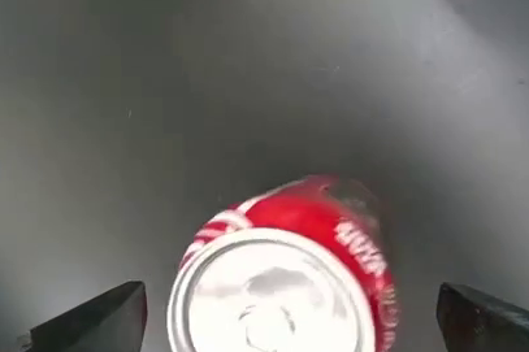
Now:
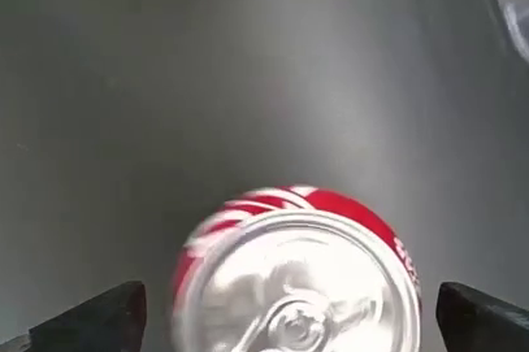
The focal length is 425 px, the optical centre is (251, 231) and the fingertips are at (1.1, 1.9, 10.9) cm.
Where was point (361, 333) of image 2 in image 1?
[324, 334]
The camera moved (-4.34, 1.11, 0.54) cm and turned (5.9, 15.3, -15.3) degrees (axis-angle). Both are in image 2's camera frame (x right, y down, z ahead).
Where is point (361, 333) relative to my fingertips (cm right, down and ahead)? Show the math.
Same point in image 1: (324, 334)
Lens distortion: small
With the camera's turn undone = (324, 334) rotated by (-5.9, -15.3, 15.3) degrees = (175, 382)
Parallax in x = 175 - 361 = -186 px
Pixels from centre = 175 - 251 = -76 px
Depth = (focal length × move right - pixels from centre × move ahead) / parallax = (425 × (-4.34) - (-76) × 0.54) / (-186) = (-1844.5 - (-41.04)) / (-186) = -1803.46 / (-186) = 9.7 cm
Right of the camera = (x - centre x) × depth / focal length = (361 - 251) × 9.7 / 425 = 2.5 cm
Down from the camera = (y - centre y) × depth / focal length = (333 - 231) × 9.7 / 425 = 2.3 cm
From the fingertips = (right, down, depth) - fingertips = (2.5, 2.3, 9.7) - (1.1, 1.9, 10.9) = (1.4, 0.4, -1.2) cm
If I closed now, would that point be between the fingertips? yes
